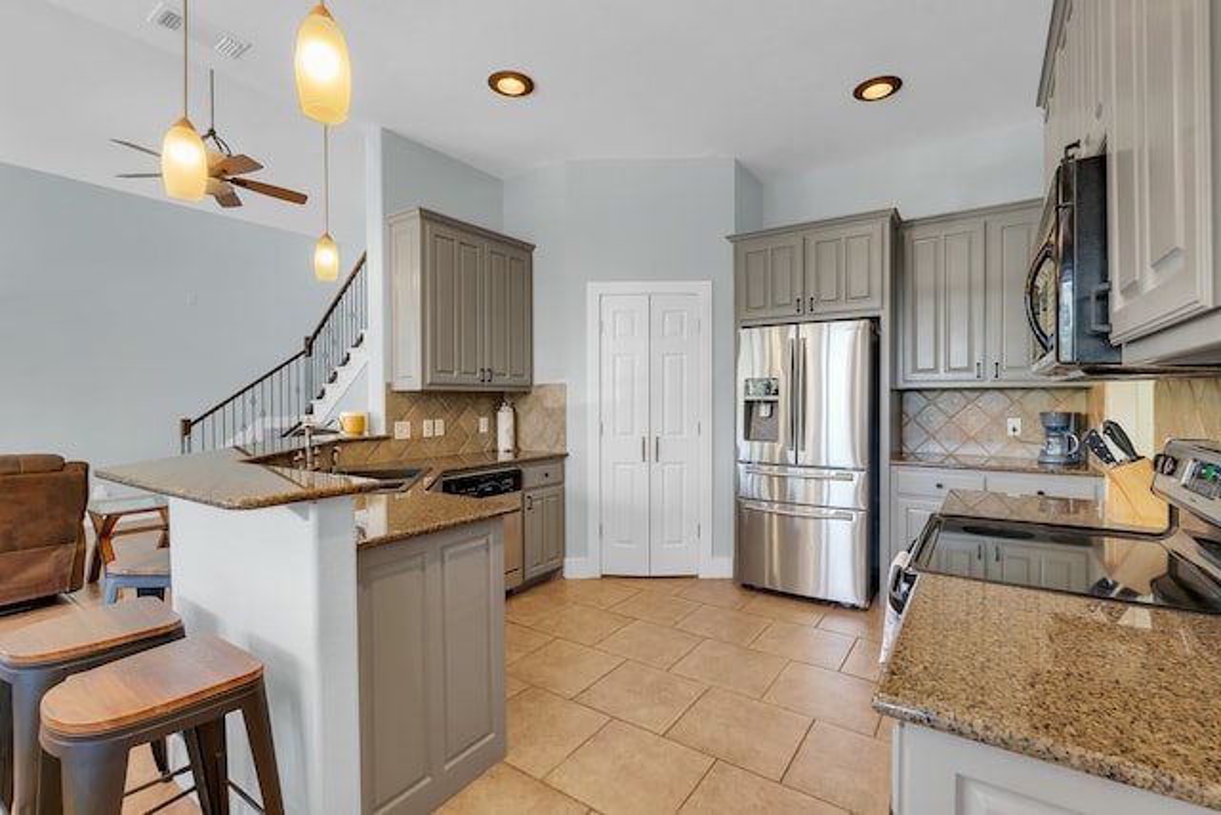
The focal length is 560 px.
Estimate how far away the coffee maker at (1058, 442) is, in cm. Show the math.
Opposite edges: (1061, 410), (1061, 467)
Actual size ≈ 33.1 cm
Size in the image = 467 − 410 = 57 px
Depth = focal length × actual size ÷ size in the image = 560 × 33.1 ÷ 57 = 325.2 cm
